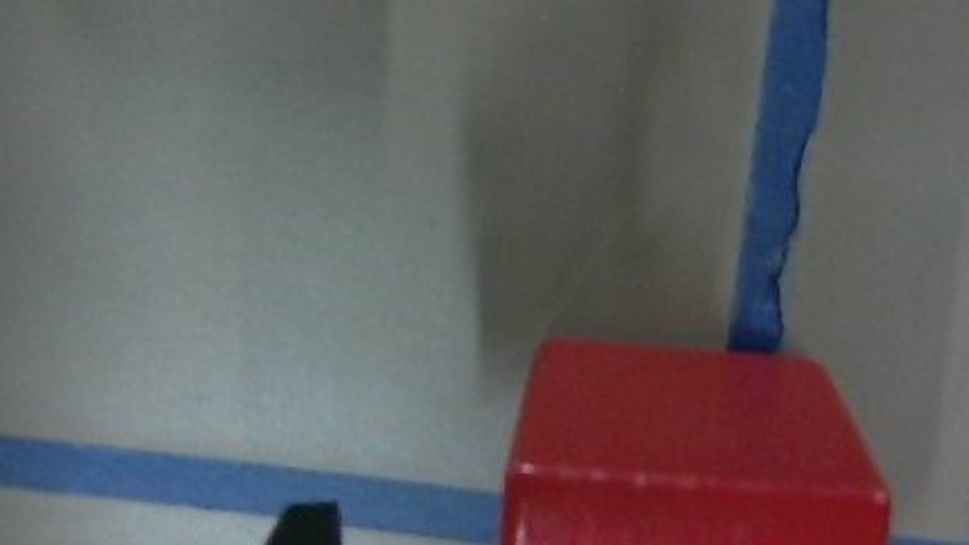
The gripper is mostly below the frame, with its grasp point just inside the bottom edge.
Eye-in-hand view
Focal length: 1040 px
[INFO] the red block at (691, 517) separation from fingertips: 31 millimeters
